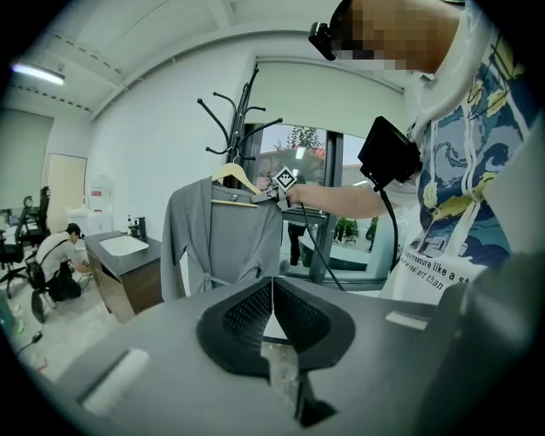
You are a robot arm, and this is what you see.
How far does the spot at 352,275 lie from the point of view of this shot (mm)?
1143 mm.
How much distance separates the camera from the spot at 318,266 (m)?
0.967 m.
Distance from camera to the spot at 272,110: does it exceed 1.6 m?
No.
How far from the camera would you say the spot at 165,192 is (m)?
0.823 m.
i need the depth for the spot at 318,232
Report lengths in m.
0.984 m.
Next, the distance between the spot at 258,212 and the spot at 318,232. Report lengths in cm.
65.4 cm.
